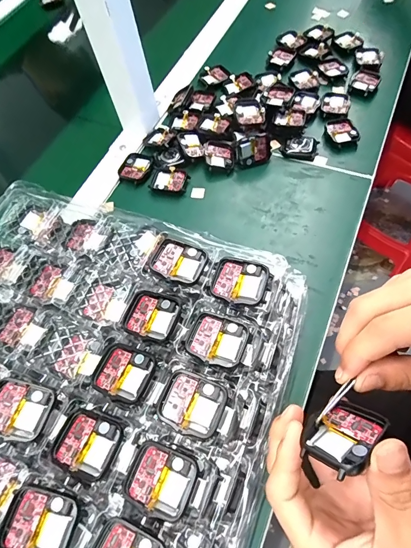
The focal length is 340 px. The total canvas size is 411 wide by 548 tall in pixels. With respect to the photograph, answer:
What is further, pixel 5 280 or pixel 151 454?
pixel 5 280

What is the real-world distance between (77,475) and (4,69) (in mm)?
1310

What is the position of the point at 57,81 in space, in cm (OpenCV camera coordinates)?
(-50.4, -65.5, 120.2)

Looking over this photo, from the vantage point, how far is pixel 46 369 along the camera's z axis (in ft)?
0.84

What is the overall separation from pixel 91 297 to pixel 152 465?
13.9 centimetres

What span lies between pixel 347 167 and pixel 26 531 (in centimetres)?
46.2

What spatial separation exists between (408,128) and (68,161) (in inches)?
33.11

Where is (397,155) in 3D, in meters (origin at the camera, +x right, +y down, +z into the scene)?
(0.507, -0.311, 0.883)

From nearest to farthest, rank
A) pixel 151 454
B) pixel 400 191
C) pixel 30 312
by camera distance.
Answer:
pixel 151 454
pixel 30 312
pixel 400 191

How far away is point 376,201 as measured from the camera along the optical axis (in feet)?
4.27

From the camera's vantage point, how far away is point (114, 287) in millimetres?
286

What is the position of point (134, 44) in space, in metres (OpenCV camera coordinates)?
(-0.081, -0.260, 0.399)

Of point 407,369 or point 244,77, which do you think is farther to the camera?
point 244,77

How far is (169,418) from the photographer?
0.22m

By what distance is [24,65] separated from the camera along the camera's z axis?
1128 millimetres

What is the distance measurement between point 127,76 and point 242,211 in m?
0.21

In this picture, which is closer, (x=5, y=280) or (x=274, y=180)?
(x=5, y=280)

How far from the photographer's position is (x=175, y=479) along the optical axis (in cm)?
20.9

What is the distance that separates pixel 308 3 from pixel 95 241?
0.62 meters

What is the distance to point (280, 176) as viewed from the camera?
1.395ft

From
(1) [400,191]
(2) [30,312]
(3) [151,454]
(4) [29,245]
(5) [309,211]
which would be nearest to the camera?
(3) [151,454]

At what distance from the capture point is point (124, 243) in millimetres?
301

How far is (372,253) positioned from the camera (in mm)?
1167
